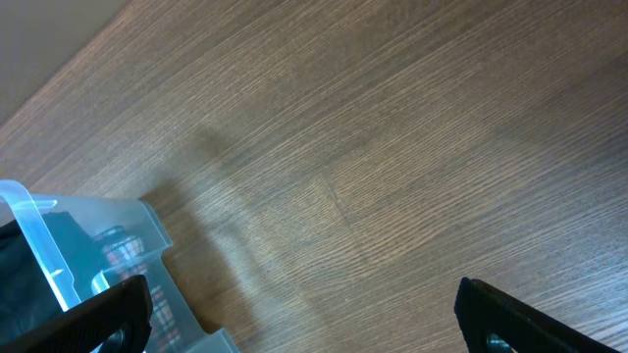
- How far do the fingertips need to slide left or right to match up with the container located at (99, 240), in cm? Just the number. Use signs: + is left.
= +19.6
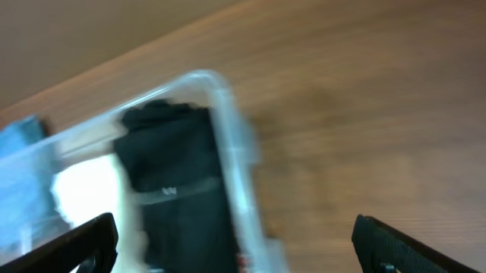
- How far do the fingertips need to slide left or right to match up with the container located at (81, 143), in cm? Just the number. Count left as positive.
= +21.4
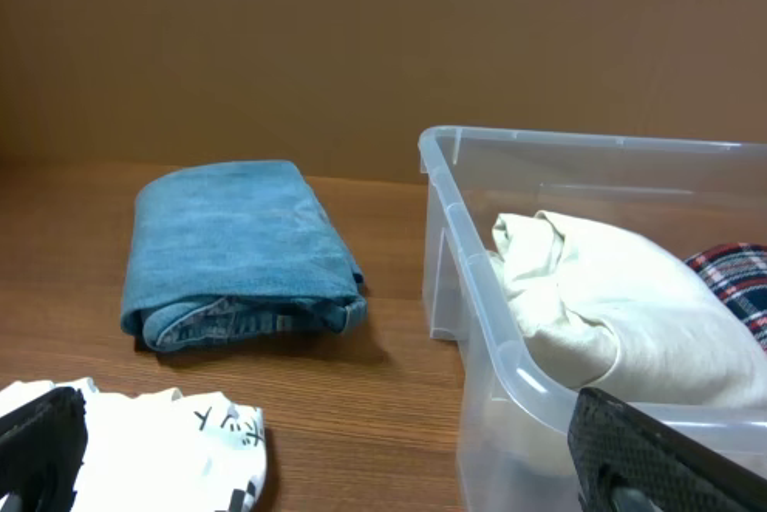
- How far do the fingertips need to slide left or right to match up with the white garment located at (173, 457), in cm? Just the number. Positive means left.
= +7.7
